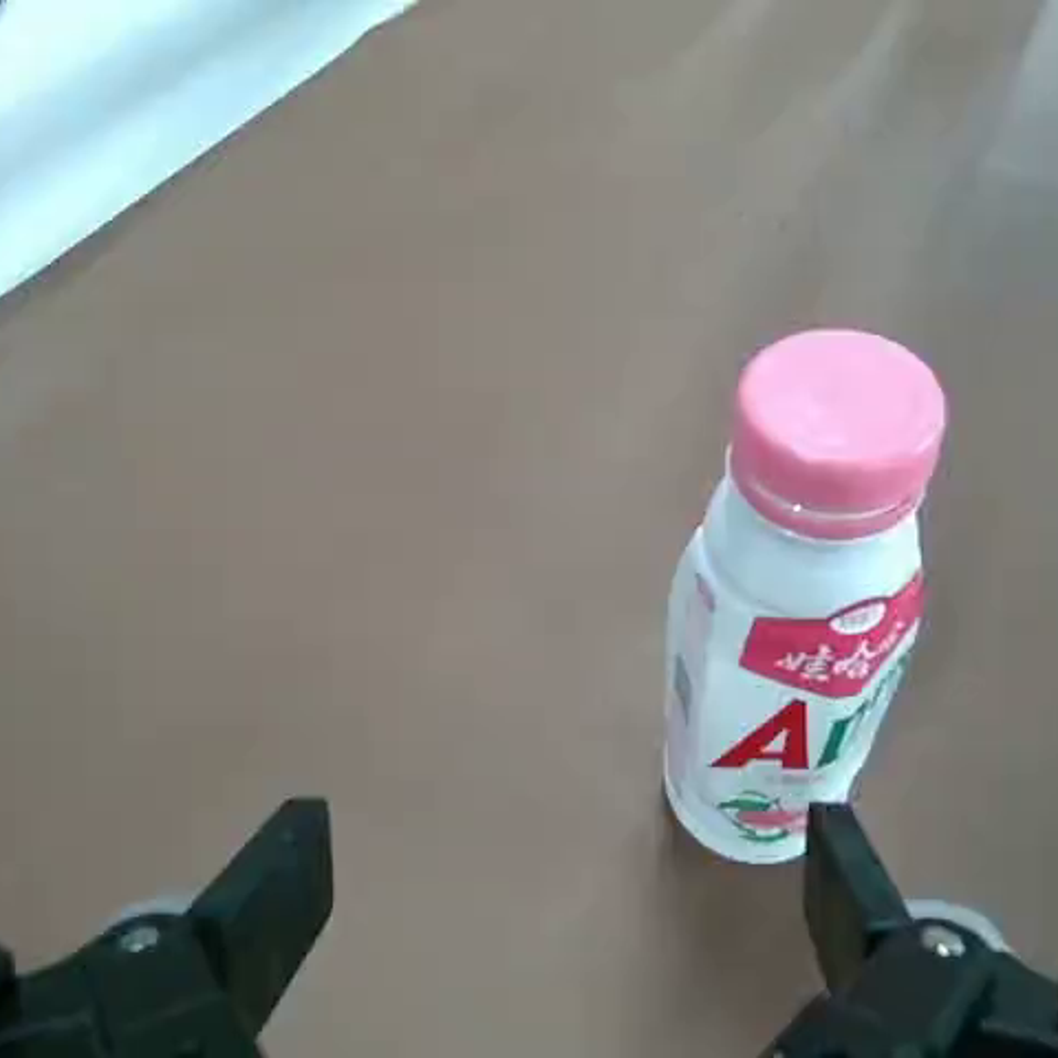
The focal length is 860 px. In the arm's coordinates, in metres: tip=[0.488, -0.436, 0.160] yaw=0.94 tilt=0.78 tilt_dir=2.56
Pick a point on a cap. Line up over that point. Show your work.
Cap: pixel (836, 422)
Going straight down, the gripper lands at: (622, 984)
Offset right in the image ≈ 0.050 m
Offset up in the image ≈ 0.060 m
Image right, in the arm's axes = (cos(yaw), sin(yaw)) = (cos(0.94), sin(0.94)) = (0.590, 0.808)
Image up, in the arm's axes = (-sin(yaw), cos(yaw)) = (-0.808, 0.590)
Move = offset right × image right + offset up × image up = 0.050 × (0.590, 0.808) + 0.060 × (-0.808, 0.590) = (-0.019, 0.076) m
New position = tip + move = (0.488, -0.436) + (-0.019, 0.076) = (0.469, -0.360) m
Distance to move = √((-0.019)² + 0.076²) = 0.078 m
Lined up already (within 0.02 m)? 0.078 ≥ 0.02, so no
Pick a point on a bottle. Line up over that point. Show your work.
Bottle: pixel (790, 686)
Going straight down, the gripper lands at: (622, 984)
Offset right in the image ≈ 0.047 m
Offset up in the image ≈ 0.041 m
Image right, in the arm's axes = (cos(yaw), sin(yaw)) = (cos(0.94), sin(0.94)) = (0.590, 0.808)
Image up, in the arm's axes = (-sin(yaw), cos(yaw)) = (-0.808, 0.590)
Move = offset right × image right + offset up × image up = 0.047 × (0.590, 0.808) + 0.041 × (-0.808, 0.590) = (-0.005, 0.062) m
New position = tip + move = (0.488, -0.436) + (-0.005, 0.062) = (0.483, -0.374) m
Distance to move = √((-0.005)² + 0.062²) = 0.062 m
Lined up already (within 0.02 m)? 0.062 ≥ 0.02, so no
